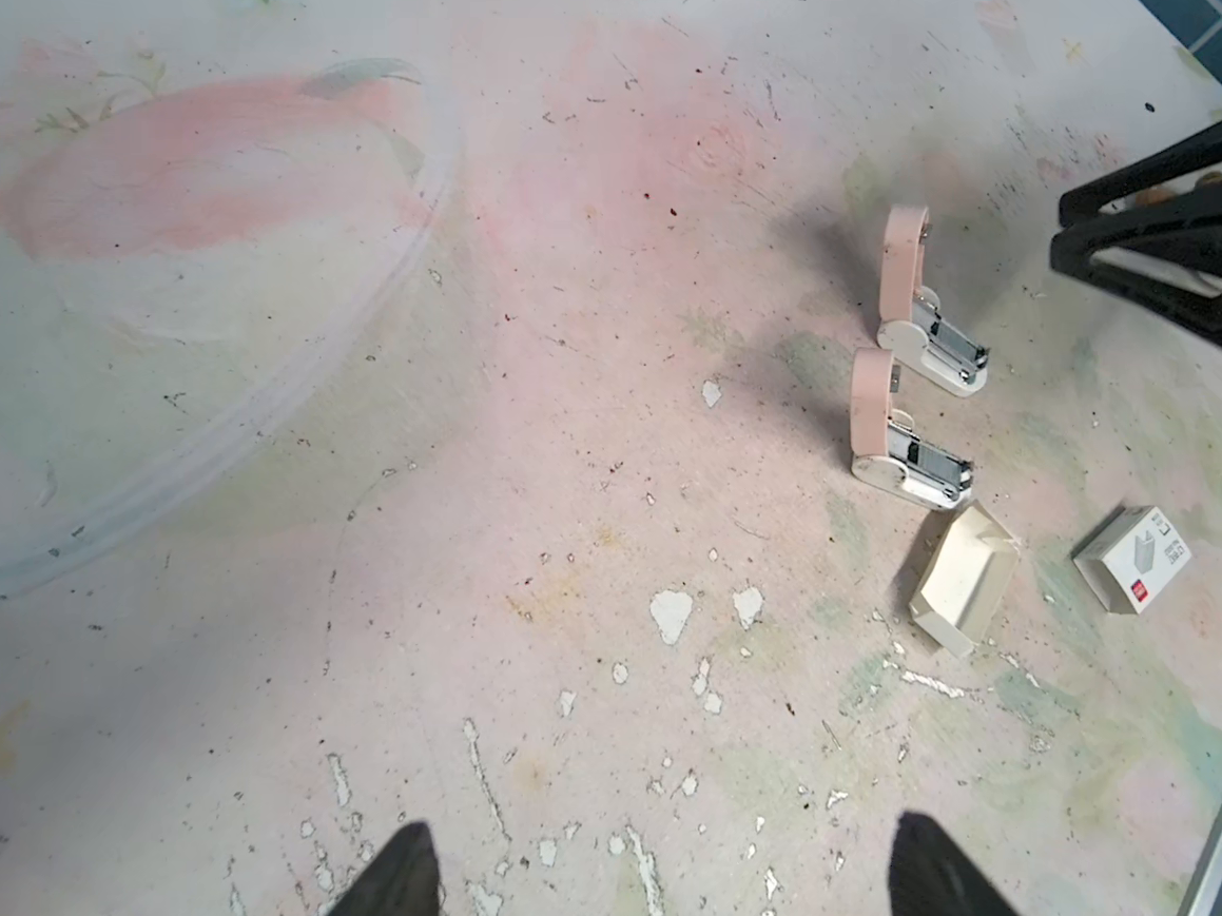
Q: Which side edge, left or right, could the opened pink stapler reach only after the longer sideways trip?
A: left
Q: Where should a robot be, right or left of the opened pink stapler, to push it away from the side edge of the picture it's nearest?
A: right
